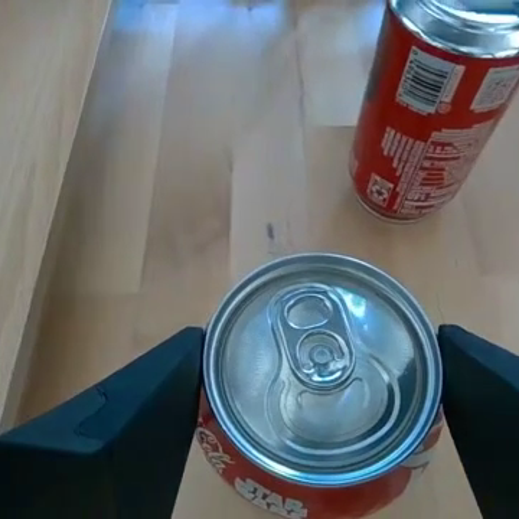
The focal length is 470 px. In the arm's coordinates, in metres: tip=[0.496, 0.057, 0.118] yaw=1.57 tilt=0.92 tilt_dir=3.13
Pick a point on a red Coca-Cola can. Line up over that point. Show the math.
Red Coca-Cola can: pixel (322, 388)
Where the gripper would land: (311, 345)
Gap right in the picture ≈ 0.002 m
Gap up in the picture ≈ -0.012 m
Picture right, in the arm's axes = (cos(yaw), sin(yaw)) = (cos(1.57), sin(1.57)) = (0.001, 1.000)
Picture up, in the arm's axes = (-sin(yaw), cos(yaw)) = (-1.000, 0.001)
Move = gap right × picture right + gap up × picture up = 0.002 × (0.001, 1.000) + (-0.012) × (-1.000, 0.001) = (0.012, 0.002) m
New position = tip + move = (0.496, 0.057) + (0.012, 0.002) = (0.508, 0.059) m
Length of the move = √(0.012² + 0.002²) = 0.012 m
Lined up before the move (within 0.02 m)? 0.012 < 0.02, so yes
